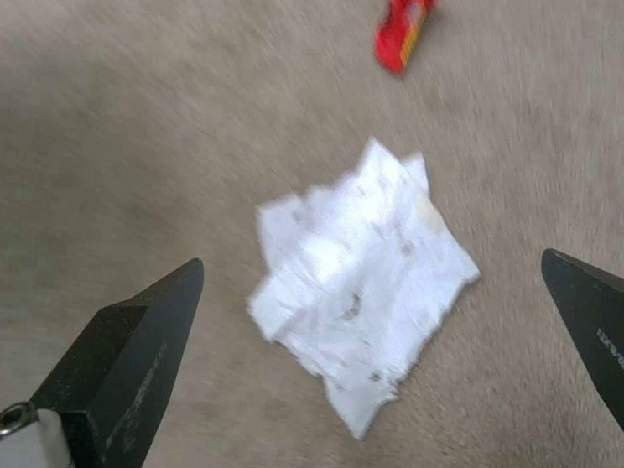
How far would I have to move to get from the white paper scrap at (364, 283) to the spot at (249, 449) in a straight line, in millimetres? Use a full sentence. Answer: A string stretched from the white paper scrap at (364, 283) to the spot at (249, 449) would measure 102 mm.
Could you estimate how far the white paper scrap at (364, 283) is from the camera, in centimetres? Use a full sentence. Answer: From the lens, the white paper scrap at (364, 283) is about 25.9 cm away.
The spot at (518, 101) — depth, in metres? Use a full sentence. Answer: From the lens, the spot at (518, 101) is about 0.307 m away.
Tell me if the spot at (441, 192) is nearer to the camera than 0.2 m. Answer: no
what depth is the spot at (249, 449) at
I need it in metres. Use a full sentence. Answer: The distance between the lens and the spot at (249, 449) is 0.234 m.
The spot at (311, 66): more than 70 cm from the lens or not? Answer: no
